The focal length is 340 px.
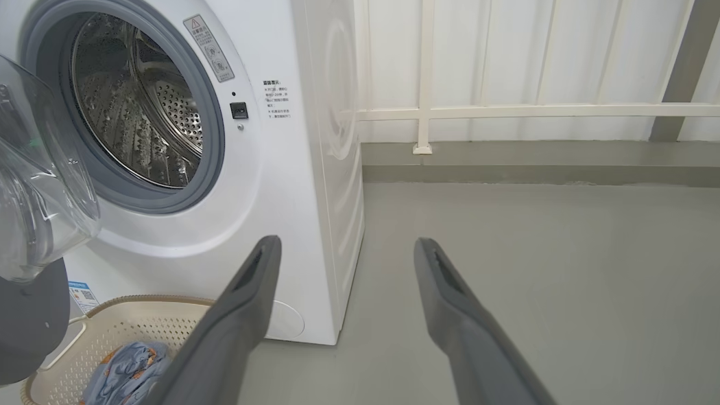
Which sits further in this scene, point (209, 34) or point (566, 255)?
point (566, 255)

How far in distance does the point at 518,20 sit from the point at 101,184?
3.921ft

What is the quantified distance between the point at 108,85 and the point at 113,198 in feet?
0.88

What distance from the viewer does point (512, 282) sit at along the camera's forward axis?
2.536 ft

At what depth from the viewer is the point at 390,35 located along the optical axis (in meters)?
1.12

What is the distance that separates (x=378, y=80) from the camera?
1.20 m

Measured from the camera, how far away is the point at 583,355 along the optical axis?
1.998 feet

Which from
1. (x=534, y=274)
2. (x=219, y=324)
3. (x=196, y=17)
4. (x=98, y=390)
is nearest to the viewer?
(x=219, y=324)

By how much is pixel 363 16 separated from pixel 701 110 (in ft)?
3.71

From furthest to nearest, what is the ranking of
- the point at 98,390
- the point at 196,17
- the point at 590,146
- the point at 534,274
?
the point at 590,146 → the point at 534,274 → the point at 98,390 → the point at 196,17

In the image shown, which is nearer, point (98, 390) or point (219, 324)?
point (219, 324)

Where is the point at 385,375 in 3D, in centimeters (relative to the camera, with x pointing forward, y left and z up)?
(59.5, -4.2, -29.5)

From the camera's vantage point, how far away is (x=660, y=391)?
0.54 meters

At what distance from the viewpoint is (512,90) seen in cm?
117.0

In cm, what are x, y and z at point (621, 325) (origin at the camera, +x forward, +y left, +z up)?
(65.8, -48.5, -22.7)

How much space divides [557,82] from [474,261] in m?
0.72

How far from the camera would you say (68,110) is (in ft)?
1.68

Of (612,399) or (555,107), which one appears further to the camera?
(555,107)

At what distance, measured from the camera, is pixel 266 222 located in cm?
49.9

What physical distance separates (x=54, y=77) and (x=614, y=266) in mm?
1141

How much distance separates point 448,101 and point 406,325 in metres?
0.82

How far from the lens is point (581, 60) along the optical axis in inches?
43.50

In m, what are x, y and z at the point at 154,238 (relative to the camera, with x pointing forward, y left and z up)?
(0.569, 0.357, -0.063)
